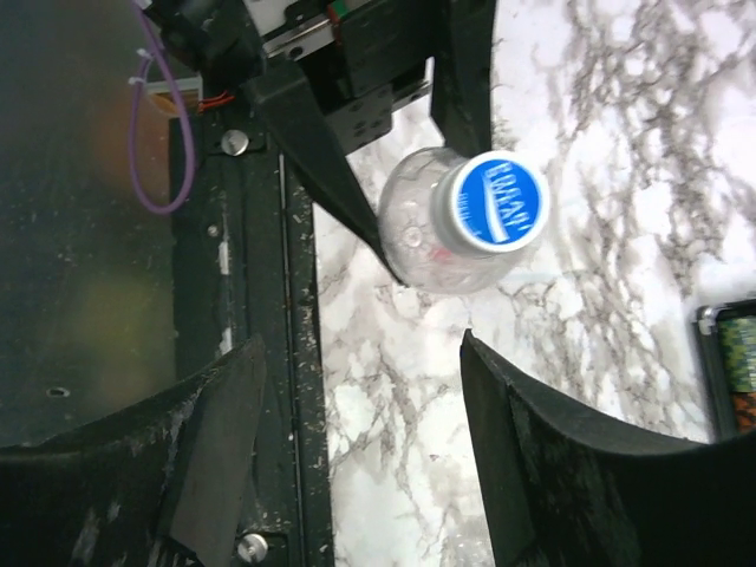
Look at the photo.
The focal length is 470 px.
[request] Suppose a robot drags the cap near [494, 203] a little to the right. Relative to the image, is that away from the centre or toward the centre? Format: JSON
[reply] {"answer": "away from the centre"}
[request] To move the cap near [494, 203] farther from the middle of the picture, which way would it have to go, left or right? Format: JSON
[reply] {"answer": "right"}
